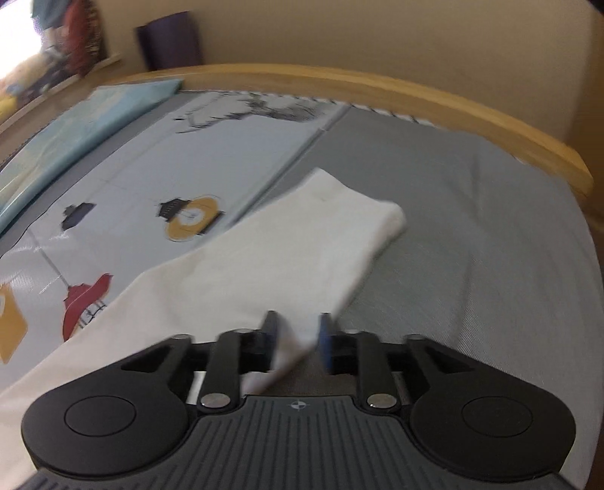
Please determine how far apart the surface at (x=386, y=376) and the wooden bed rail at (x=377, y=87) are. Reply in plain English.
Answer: Roughly 16.4 inches in a straight line.
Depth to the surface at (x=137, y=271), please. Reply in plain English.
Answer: The camera is 8.5 inches from the surface at (x=137, y=271).
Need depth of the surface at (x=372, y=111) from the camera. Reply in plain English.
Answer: It's about 15.0 inches away.
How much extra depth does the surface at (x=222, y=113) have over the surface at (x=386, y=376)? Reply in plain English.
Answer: Close to 13.7 inches.
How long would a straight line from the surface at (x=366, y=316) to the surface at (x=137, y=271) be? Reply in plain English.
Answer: Roughly 7.4 inches.
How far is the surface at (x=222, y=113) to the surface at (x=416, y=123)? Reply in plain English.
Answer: The distance is about 11.9 inches.
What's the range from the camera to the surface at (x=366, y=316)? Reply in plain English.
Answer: The surface at (x=366, y=316) sits about 7.1 inches away.
